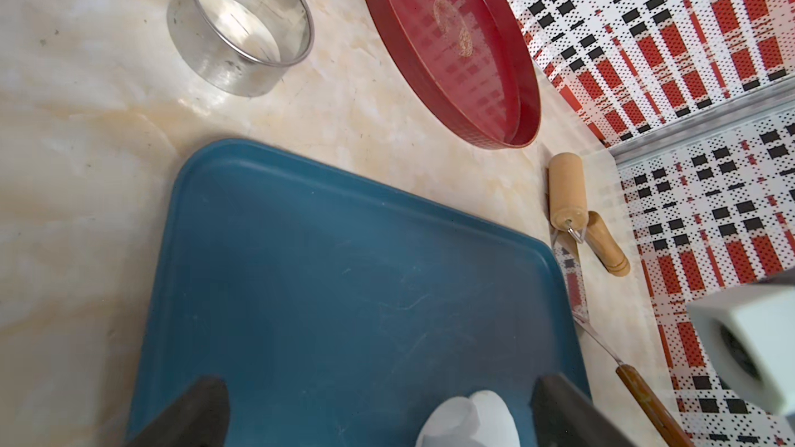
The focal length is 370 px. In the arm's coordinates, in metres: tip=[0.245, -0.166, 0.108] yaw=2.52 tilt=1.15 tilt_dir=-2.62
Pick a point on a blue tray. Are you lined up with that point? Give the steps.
Blue tray: pixel (357, 301)
Where the gripper would land if lowered vertically: (225, 401)
Gap right in the image: about 0.066 m
Gap up in the image: about 0.046 m
Image right, in the arm's axes = (cos(yaw), sin(yaw)) = (cos(2.52), sin(2.52)) = (-0.813, 0.582)
Image up, in the arm's axes = (-sin(yaw), cos(yaw)) = (-0.582, -0.813)
Move = gap right * image right + gap up * image up = 0.066 * (-0.813, 0.582) + 0.046 * (-0.582, -0.813) = (-0.080, 0.001) m
Target = tip + move = (0.245, -0.166) + (-0.080, 0.001) = (0.165, -0.165) m
Length of the move = sqrt((-0.080)^2 + 0.001^2) = 0.080 m
Lined up (within 0.02 m)? 0.080 >= 0.02, so no
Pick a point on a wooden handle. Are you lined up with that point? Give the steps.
Wooden handle: pixel (654, 408)
Where the gripper would land if lowered vertically: (225, 401)
Gap right in the image: about 0.361 m
Gap up in the image: about -0.005 m
Image right, in the arm's axes = (cos(yaw), sin(yaw)) = (cos(2.52), sin(2.52)) = (-0.813, 0.582)
Image up, in the arm's axes = (-sin(yaw), cos(yaw)) = (-0.582, -0.813)
Move = gap right * image right + gap up * image up = 0.361 * (-0.813, 0.582) + (-0.005) * (-0.582, -0.813) = (-0.291, 0.214) m
Target = tip + move = (0.245, -0.166) + (-0.291, 0.214) = (-0.046, 0.048) m
Length of the move = sqrt((-0.291)^2 + 0.214^2) = 0.361 m
Lined up (within 0.02 m)? 0.361 >= 0.02, so no
